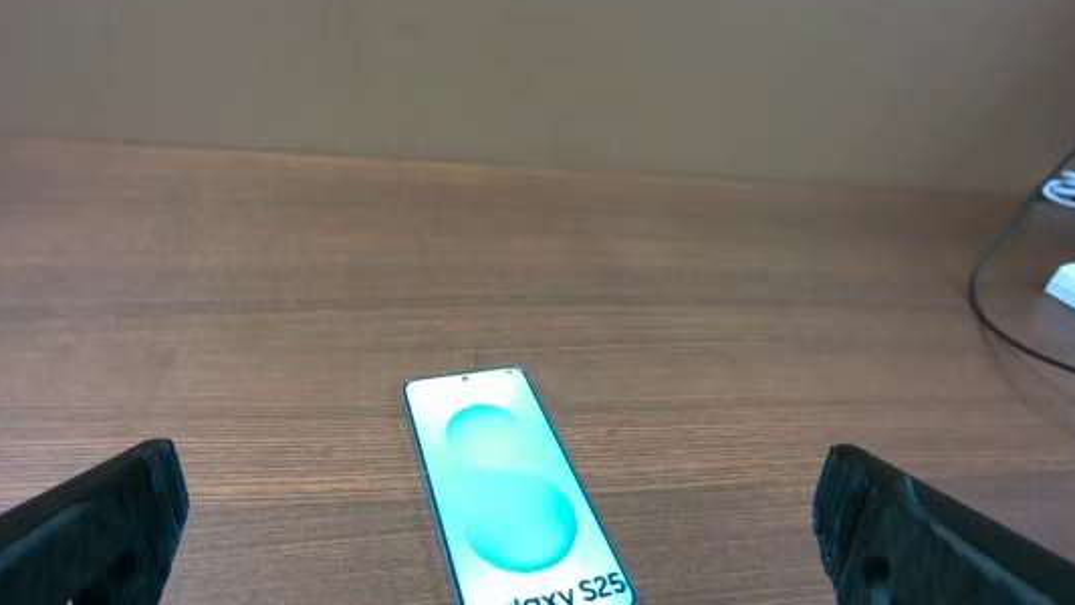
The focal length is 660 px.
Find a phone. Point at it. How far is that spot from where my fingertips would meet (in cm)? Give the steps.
Where the fingertips would meet: at (505, 475), depth ≈ 9.5 cm
Phone: at (531, 553), depth ≈ 27.6 cm
Forward = object depth − fingertip depth = 27.6 − 9.5 = 18.1 cm
Right of the fingertips ≈ 0.9 cm
Down from the fingertips ≈ 9.7 cm
Straight-line distance = √(forward² + right² + down²) = √(18.1² + 0.9² + 9.7²) = 20.6 cm
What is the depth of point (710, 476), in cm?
32.8
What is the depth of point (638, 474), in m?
0.32
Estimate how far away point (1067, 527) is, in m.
0.33
